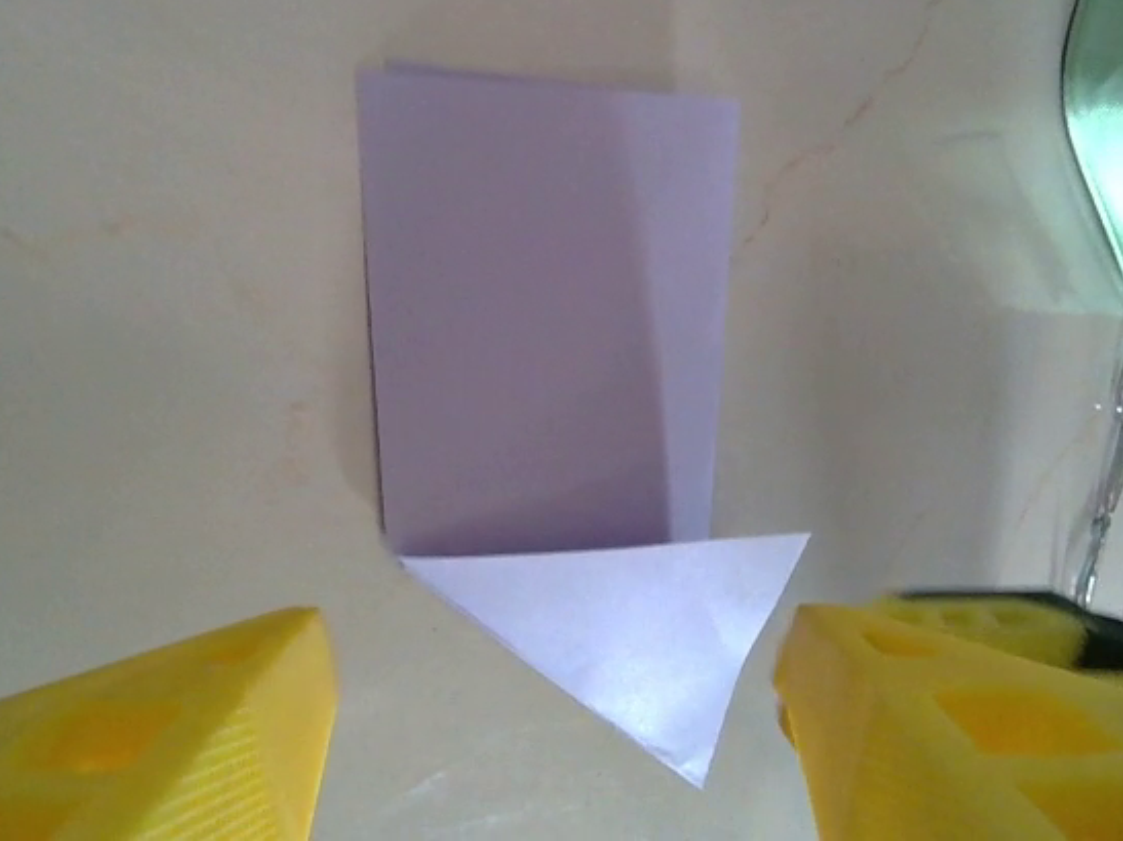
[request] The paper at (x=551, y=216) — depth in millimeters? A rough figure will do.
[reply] 178 millimeters.
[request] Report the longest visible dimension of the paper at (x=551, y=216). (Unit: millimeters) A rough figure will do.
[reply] 159 millimeters.
